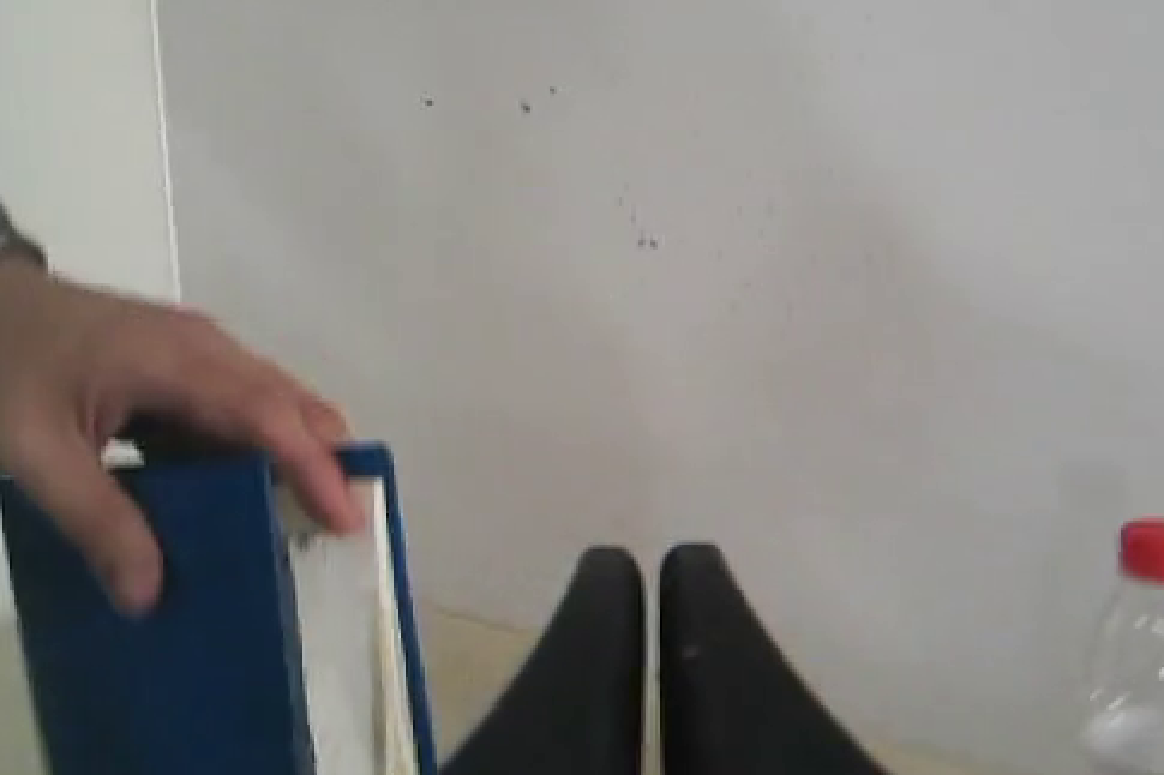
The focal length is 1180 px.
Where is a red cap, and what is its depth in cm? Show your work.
Position in the image: (1160, 550)
Edges: (1161, 519), (1161, 581)
Size in pixels = 581 - 519 = 62 px
Real size ≈ 2.7 cm
Distance from the camera = focal length × real size / size in pixels = 1180 × 2.7 / 62 = 51.4 cm
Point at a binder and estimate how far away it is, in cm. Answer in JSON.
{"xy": [231, 733], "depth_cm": 36.7}
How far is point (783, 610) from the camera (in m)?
0.803
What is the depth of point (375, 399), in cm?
100.3
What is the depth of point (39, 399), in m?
0.350
